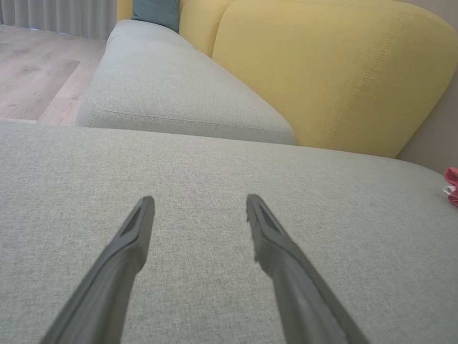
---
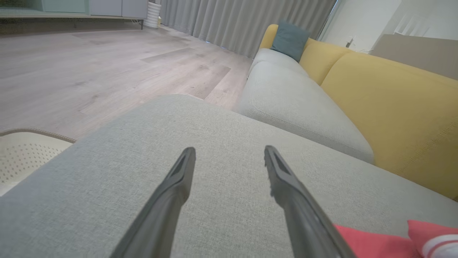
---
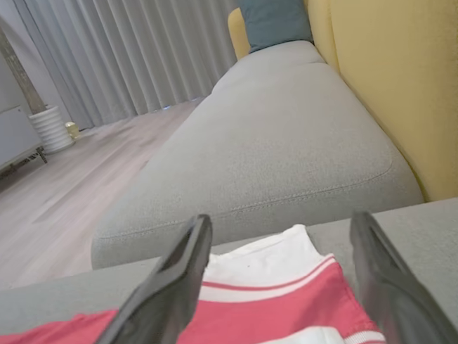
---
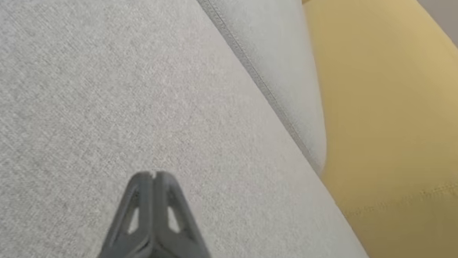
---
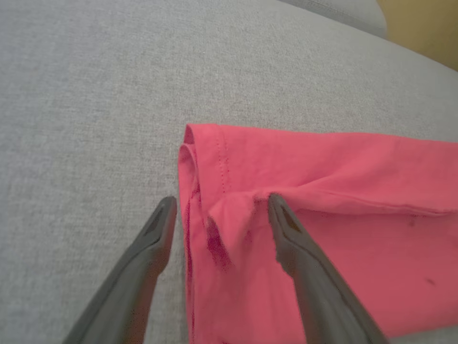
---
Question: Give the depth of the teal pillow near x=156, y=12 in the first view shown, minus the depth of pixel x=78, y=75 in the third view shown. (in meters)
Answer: -1.7 m

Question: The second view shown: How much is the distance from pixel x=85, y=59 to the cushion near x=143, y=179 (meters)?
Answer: 1.6 m

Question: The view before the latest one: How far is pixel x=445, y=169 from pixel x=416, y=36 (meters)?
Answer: 0.5 m

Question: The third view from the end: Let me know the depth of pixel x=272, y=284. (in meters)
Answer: 0.3 m

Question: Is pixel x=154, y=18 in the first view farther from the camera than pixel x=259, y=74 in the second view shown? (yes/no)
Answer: Yes

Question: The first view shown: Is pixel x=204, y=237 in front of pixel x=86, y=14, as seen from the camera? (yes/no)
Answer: Yes

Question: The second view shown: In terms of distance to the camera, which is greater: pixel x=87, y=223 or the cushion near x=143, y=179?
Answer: The cushion near x=143, y=179

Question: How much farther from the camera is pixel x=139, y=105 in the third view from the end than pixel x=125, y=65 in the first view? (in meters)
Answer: 3.3 m

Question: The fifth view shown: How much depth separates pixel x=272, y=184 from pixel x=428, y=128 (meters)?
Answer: 0.1 m

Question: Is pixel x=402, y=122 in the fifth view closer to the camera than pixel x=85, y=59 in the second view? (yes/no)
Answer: Yes

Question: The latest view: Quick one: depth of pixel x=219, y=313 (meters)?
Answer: 0.1 m

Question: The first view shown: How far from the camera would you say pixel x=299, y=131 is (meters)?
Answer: 0.7 m

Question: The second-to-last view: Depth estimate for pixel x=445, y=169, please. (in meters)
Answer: 0.8 m

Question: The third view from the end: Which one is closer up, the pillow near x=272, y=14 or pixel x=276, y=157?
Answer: Pixel x=276, y=157

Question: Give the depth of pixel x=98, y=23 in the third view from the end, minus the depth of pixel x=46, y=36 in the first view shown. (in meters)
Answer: 1.3 m

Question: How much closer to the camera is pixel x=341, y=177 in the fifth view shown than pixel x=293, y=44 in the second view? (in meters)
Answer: 2.3 m

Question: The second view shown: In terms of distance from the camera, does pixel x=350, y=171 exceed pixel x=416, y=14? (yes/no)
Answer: No

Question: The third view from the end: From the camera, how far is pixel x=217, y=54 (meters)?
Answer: 3.6 m

